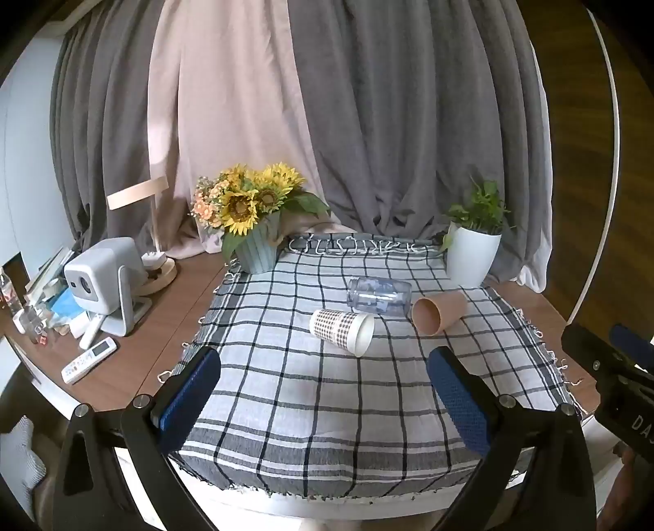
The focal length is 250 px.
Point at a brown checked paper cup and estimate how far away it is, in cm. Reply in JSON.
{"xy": [350, 331], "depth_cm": 37.5}
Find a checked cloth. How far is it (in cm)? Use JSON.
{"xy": [303, 417], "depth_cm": 30.3}
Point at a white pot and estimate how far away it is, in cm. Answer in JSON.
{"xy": [471, 253], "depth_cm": 52.5}
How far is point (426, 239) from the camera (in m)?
0.720
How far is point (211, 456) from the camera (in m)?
0.238
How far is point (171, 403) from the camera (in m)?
0.064
